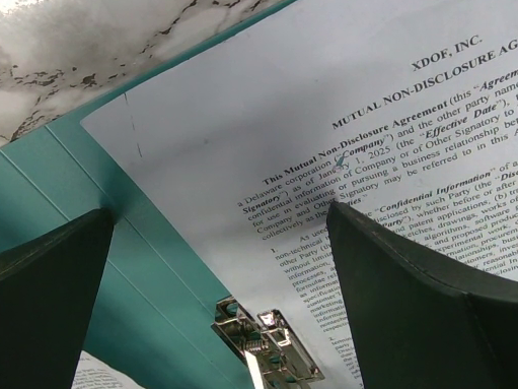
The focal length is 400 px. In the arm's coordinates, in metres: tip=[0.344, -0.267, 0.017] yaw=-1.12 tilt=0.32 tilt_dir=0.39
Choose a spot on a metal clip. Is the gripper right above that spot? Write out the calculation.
Metal clip: pixel (265, 342)
Where the gripper would land: (215, 212)
Gap right in the picture ≈ 0.022 m
Gap up in the picture ≈ -0.079 m
Picture right, in the arm's axes = (cos(yaw), sin(yaw)) = (cos(-1.12), sin(-1.12)) = (0.436, -0.900)
Picture up, in the arm's axes = (-sin(yaw), cos(yaw)) = (0.900, 0.436)
Move = gap right × picture right + gap up × picture up = 0.022 × (0.436, -0.900) + (-0.079) × (0.900, 0.436) = (-0.062, -0.054) m
New position = tip + move = (0.344, -0.267) + (-0.062, -0.054) = (0.282, -0.321) m
Distance to move = √((-0.062)² + (-0.054)²) = 0.082 m
Lined up (within 0.02 m)? 0.082 ≥ 0.02, so no
